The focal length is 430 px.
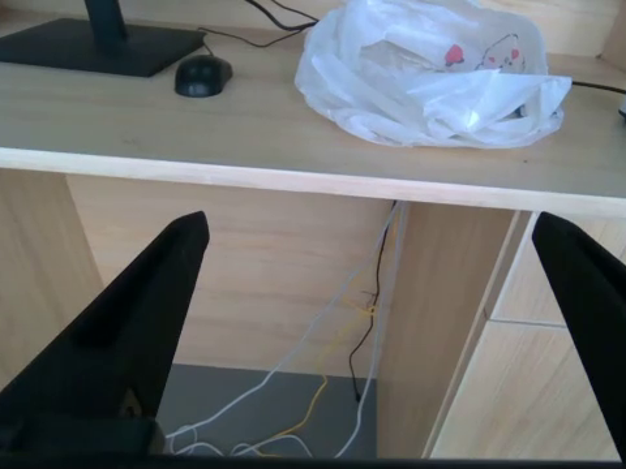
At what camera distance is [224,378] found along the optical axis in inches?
50.23

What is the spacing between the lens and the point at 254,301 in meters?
1.136

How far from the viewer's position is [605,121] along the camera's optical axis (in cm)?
46.9

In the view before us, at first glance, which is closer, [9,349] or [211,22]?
[211,22]

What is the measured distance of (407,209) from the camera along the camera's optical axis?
87.4 cm

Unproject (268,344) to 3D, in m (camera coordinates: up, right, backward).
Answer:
(-0.317, -0.124, -1.235)

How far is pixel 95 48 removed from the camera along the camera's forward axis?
0.583m

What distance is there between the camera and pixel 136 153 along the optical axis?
14.18 inches

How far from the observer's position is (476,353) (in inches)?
18.08

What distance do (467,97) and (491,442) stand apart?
1.562 ft

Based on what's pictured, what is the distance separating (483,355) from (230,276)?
0.749 m

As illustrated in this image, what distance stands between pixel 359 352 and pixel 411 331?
451 millimetres

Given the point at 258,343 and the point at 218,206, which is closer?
the point at 218,206

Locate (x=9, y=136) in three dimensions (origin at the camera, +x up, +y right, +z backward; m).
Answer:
(0.083, -0.254, -0.381)

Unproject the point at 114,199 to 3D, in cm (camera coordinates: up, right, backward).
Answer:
(7.7, -44.5, -100.2)

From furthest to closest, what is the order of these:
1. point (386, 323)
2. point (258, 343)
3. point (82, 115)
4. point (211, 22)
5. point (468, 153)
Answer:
1. point (258, 343)
2. point (386, 323)
3. point (211, 22)
4. point (82, 115)
5. point (468, 153)

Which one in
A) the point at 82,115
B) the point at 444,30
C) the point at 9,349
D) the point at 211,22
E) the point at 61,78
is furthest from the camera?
the point at 9,349

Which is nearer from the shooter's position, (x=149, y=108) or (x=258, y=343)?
(x=149, y=108)

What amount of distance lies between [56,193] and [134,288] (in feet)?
3.286

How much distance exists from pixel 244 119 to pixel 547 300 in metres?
0.344

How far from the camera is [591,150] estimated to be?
0.402 m

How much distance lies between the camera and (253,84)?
522 millimetres

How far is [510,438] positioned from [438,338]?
15.8 centimetres
